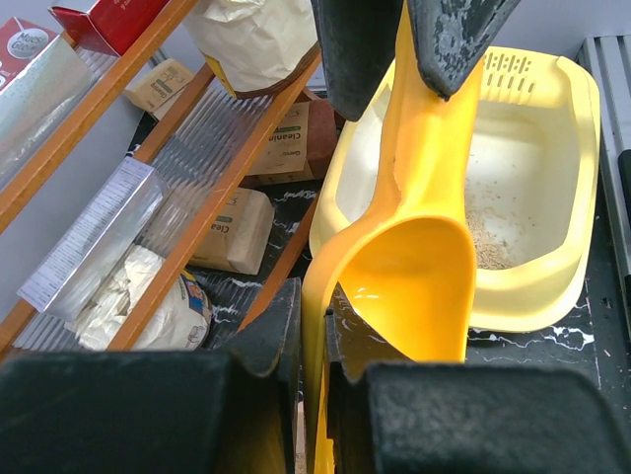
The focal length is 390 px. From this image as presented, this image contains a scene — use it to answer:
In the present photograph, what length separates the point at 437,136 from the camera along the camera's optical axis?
10.8cm

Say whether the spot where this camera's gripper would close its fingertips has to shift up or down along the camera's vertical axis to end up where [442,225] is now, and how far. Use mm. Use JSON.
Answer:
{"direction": "up", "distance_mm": 24}

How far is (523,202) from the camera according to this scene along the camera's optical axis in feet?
1.605

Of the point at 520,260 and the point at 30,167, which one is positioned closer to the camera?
the point at 30,167

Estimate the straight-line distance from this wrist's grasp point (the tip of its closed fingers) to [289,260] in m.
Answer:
0.355

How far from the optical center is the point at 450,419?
33 mm

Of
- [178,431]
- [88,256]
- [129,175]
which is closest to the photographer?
[178,431]

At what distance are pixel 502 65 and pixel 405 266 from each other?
1.463 feet

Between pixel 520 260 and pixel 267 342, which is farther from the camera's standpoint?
pixel 520 260

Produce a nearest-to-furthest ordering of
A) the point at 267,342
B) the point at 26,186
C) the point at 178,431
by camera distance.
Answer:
the point at 178,431
the point at 267,342
the point at 26,186

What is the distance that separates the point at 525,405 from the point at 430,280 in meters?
0.115

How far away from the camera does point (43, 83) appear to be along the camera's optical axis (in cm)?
27.4

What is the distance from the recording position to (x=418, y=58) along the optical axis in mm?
99

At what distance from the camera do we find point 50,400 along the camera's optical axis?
0.031 m

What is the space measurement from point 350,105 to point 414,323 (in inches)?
3.47

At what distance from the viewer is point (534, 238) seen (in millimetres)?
456

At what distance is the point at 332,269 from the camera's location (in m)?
0.111

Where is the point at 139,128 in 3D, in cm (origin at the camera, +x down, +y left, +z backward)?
(-20.4, 32.4, -69.8)

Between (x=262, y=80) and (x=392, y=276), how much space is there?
13.52 inches

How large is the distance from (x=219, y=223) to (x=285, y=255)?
9.4cm

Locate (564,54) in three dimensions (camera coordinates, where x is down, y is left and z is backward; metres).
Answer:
(-0.299, -0.399, -0.612)

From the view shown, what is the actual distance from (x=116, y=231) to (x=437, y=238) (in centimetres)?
35.0

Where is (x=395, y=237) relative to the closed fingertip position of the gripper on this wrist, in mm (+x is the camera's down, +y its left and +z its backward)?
(-20, -29, 19)

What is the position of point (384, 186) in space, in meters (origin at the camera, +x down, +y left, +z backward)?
(-0.016, -0.020, -0.116)

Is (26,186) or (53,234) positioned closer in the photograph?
(26,186)

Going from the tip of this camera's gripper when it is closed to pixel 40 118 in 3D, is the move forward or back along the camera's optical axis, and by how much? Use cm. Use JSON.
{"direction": "forward", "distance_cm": 13.1}

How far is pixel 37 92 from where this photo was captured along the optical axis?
0.273m
